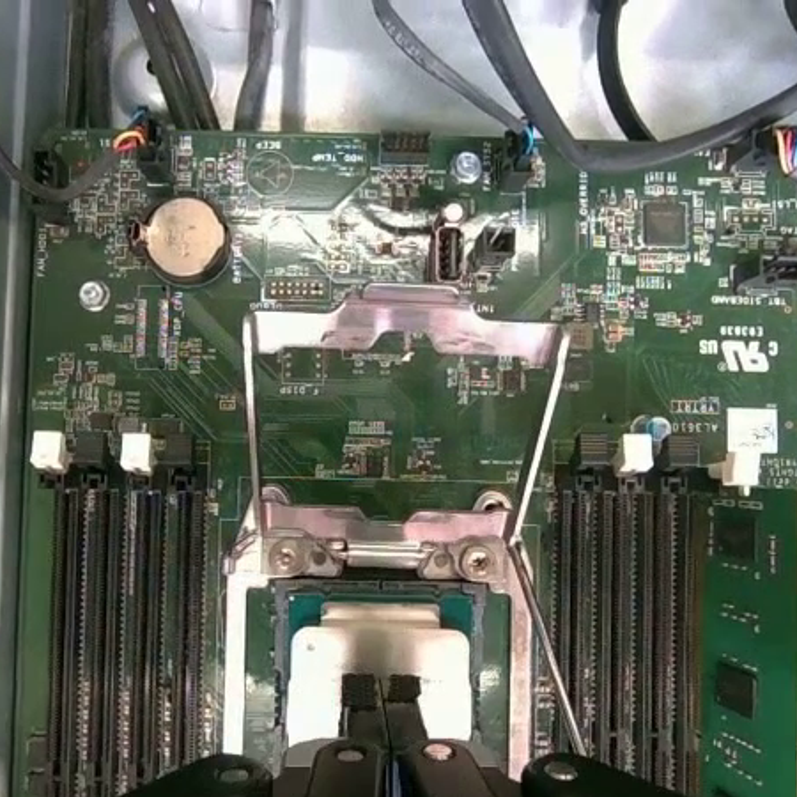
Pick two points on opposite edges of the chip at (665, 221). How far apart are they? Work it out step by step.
True size ~ 1.2 cm
Opposite edges: (665, 201), (665, 247)
Apparent size = 247 - 201 = 46 px
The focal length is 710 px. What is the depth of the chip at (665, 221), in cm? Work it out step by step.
Distance from the camera = focal length * true size / apparent size = 710 * 1.2 / 46 = 18.5 cm
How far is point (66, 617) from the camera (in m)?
0.173
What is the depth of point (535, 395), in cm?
17.8
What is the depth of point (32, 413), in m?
0.177
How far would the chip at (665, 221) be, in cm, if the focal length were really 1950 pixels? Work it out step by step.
Distance from the camera = focal length * true size / apparent size = 1950 * 1.2 / 46 = 50.9 cm
